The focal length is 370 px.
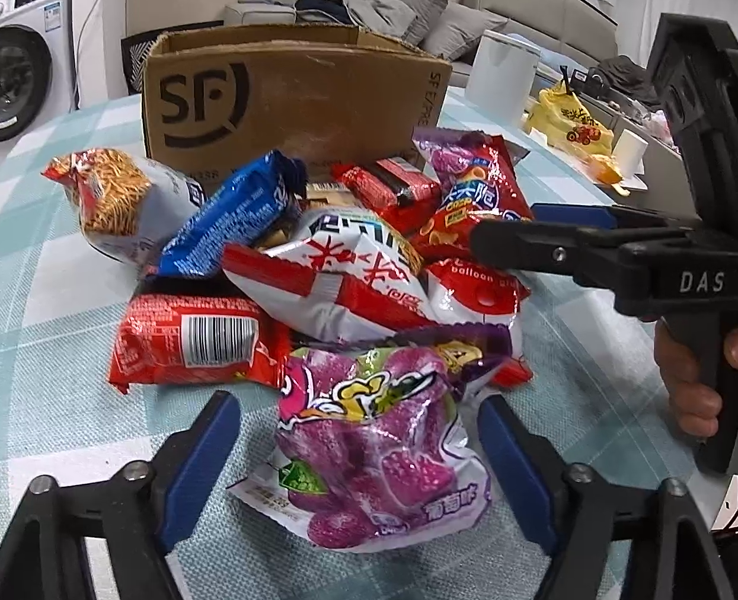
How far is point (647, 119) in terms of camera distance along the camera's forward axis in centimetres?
92.6

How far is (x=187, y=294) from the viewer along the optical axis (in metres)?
0.140

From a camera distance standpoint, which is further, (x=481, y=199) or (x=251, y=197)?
(x=481, y=199)

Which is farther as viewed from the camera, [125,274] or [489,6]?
[489,6]

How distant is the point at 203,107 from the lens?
0.184 metres

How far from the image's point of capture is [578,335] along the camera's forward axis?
0.215 metres

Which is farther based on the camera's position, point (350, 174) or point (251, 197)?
point (350, 174)

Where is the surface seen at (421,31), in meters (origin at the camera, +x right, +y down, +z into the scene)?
(0.280, -1.369, 1.479)

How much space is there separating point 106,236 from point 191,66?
0.116 meters

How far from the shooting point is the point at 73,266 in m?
0.175

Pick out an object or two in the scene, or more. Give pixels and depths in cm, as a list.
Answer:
- cardboard box [296, 99]: 20.7 cm
- purple candy bag [376, 449]: 9.4 cm

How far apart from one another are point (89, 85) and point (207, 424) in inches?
65.60

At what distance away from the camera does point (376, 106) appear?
9.18 inches

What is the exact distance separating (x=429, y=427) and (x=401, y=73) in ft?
0.754

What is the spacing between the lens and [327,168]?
25.8 cm

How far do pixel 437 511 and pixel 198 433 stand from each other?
0.228 ft

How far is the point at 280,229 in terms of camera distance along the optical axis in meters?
0.147

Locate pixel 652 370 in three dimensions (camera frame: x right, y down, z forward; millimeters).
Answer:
(210, 52, 206)
